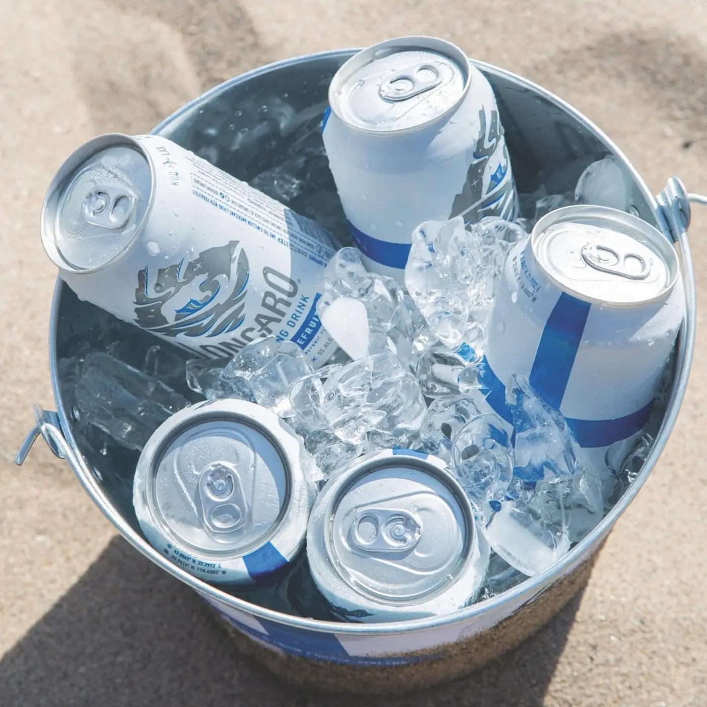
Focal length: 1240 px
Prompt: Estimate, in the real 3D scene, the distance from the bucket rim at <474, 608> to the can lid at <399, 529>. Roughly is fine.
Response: about 4 cm

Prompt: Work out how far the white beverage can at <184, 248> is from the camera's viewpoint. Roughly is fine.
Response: about 46 cm

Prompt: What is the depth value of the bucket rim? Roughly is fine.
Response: about 41 cm

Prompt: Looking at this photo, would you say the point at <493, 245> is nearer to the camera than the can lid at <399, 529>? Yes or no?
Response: no

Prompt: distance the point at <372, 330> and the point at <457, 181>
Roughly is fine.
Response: about 8 cm

